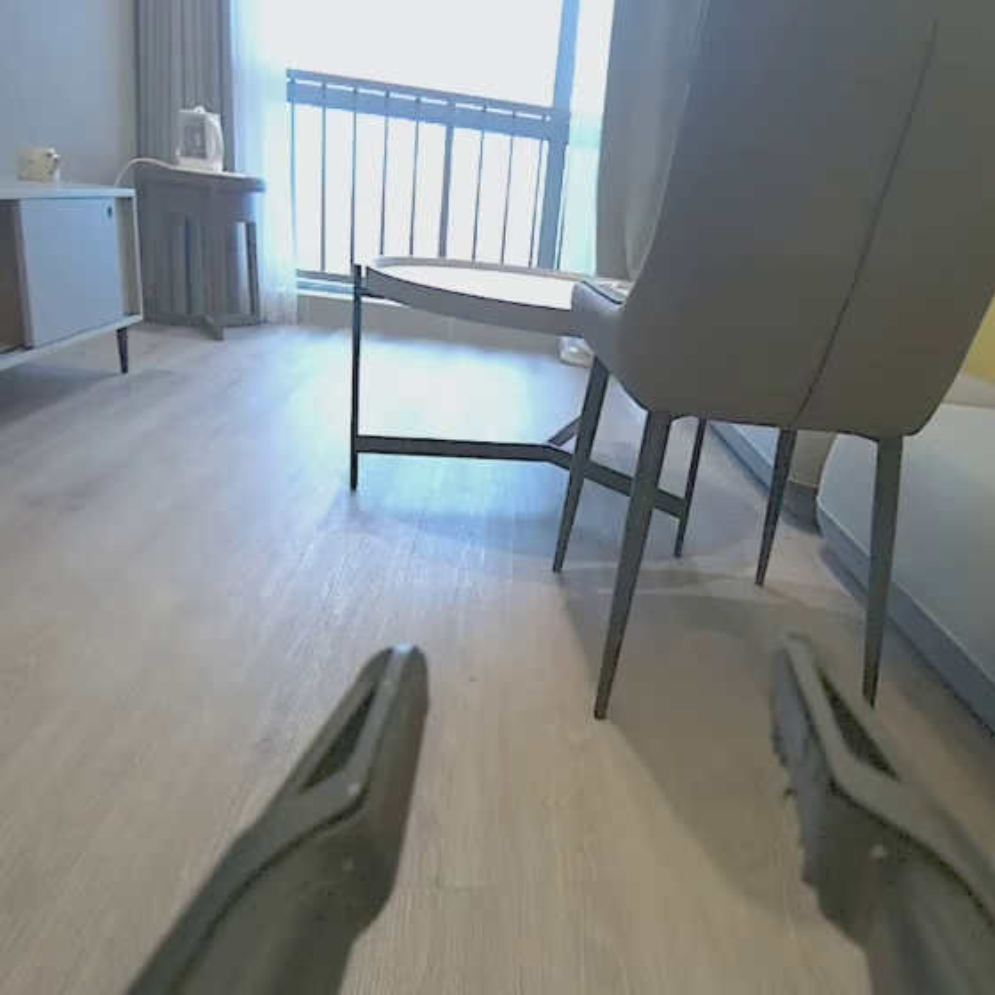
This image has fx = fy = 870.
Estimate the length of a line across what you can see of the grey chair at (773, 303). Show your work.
Real size ≈ 40.7 cm
Opposite edges: (645, 262), (958, 364)
Size in pixels = √((958 - 645)² + (364 - 262)²) = 329 px
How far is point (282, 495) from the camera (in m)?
1.812
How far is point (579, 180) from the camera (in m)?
3.875
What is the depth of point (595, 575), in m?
1.614
